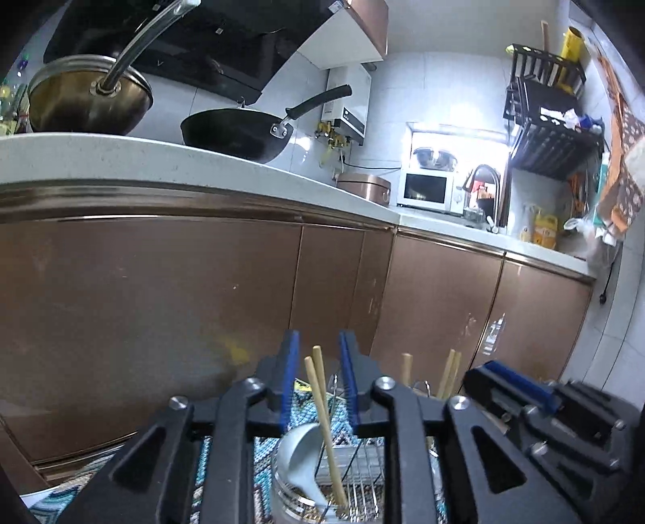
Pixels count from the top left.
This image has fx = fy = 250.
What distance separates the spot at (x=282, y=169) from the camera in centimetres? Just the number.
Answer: 113.4
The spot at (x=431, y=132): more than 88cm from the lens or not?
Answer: yes
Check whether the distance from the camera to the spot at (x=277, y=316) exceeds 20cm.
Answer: yes
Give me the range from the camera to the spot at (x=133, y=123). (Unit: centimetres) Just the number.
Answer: 33.2
